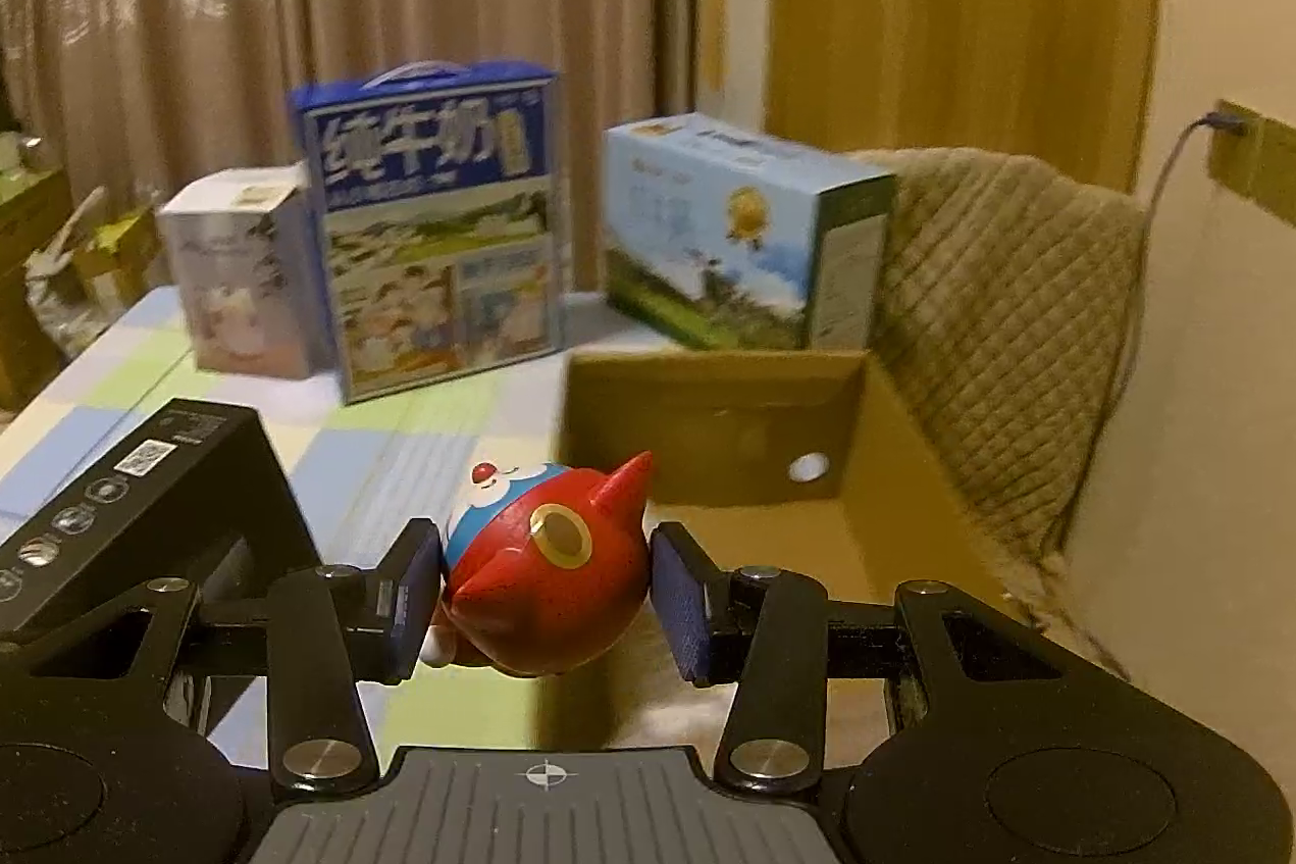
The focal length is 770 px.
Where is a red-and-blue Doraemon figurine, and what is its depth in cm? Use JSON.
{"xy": [543, 545], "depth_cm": 12.7}
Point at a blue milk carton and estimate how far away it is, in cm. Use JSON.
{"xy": [430, 163], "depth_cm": 62.5}
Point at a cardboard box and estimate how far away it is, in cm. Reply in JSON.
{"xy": [736, 242], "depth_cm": 66.2}
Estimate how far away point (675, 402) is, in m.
0.514
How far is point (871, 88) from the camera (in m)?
0.737
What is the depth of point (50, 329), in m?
1.214
